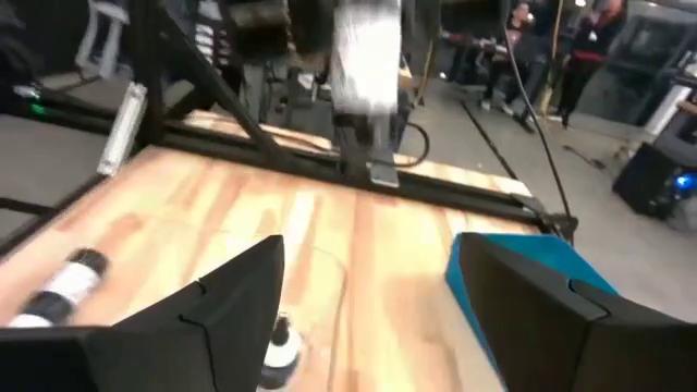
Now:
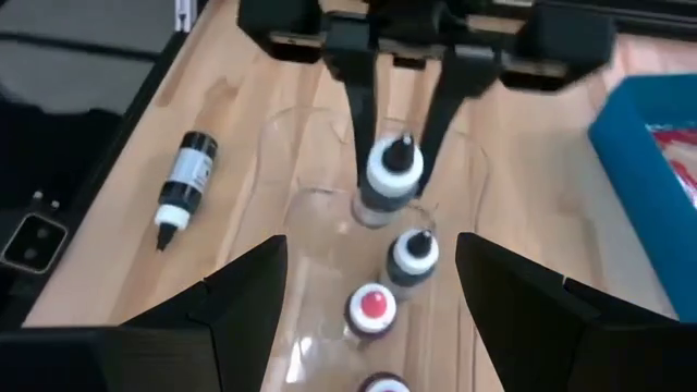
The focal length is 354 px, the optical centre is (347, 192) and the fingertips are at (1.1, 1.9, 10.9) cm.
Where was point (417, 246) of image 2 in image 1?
[279, 332]
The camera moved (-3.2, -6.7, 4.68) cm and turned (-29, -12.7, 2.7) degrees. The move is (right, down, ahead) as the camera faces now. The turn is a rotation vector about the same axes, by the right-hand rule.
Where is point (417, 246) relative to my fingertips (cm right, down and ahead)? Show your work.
Same point in image 1: (279, 332)
Lens distortion: small
Corrected for the turn = (279, 332) rotated by (29, 12.7, -2.7) degrees = (364, 146)
Disparity in y = 146 - 246 = -100 px
Pixels from centre = 146 - 192 = -46 px
Depth = (focal length * move down - pixels from centre * move ahead) / disparity = (354 * (-6.7) - (-46) * 4.68) / (-100) = (-2371.8 - (-215.28)) / (-100) = -2156.52 / (-100) = 21.6 cm
Right of the camera = (x - centre x) * depth / focal length = (417 - 347) * 21.6 / 354 = 4.3 cm
Down from the camera = (y - centre y) * depth / focal length = (246 - 192) * 21.6 / 354 = 3.3 cm
Offset = (right, down, depth) - fingertips = (4.3, 3.3, 21.6) - (1.1, 1.9, 10.9) = (3.2, 1.4, 10.7) cm
Between the fingers? no
